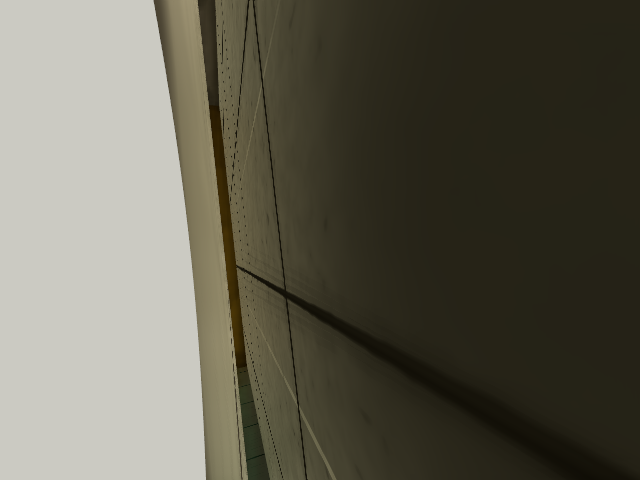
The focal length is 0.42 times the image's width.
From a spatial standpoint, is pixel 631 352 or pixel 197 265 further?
pixel 631 352

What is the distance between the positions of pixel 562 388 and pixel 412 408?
9.9 cm

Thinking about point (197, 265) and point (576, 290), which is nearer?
point (197, 265)

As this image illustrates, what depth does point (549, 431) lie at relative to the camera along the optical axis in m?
0.095

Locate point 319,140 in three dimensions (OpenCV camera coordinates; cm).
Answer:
(0.0, -9.7, 27.3)

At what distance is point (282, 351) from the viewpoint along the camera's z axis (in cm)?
61.4

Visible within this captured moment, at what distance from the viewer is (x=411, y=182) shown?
15.0cm

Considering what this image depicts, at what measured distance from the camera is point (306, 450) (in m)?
0.478

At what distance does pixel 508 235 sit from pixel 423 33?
0.333ft

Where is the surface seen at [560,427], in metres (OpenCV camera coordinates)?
(0.079, 0.061, 0.092)

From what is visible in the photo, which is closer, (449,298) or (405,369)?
(449,298)

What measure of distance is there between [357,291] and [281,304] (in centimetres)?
36.8

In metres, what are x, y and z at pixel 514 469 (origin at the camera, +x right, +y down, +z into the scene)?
(0.076, 0.089, 0.109)

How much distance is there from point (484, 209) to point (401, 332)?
95 mm

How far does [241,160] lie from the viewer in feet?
3.593

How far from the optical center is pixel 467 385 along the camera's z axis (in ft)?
0.418

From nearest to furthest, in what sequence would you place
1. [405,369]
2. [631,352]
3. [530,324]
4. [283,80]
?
[631,352]
[530,324]
[405,369]
[283,80]

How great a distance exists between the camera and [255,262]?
0.976 m

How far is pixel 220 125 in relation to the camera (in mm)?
2838

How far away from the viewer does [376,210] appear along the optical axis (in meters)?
0.187

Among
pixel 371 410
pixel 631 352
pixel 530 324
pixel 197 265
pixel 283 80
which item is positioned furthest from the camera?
pixel 283 80

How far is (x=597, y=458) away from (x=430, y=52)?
161mm

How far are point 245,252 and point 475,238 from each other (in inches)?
53.15
